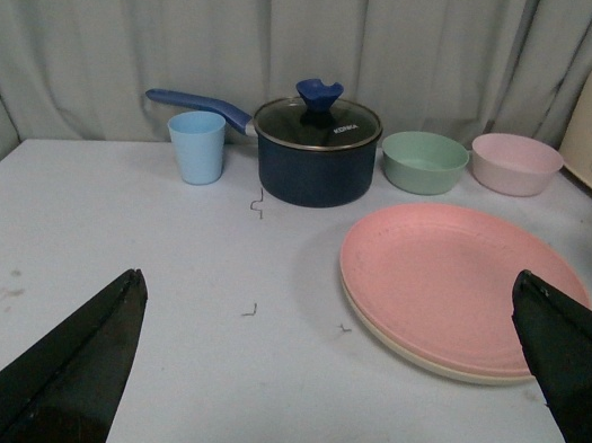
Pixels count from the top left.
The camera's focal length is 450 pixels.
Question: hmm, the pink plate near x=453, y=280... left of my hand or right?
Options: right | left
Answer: right

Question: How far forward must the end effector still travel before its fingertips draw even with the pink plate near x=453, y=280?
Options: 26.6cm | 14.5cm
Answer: 26.6cm

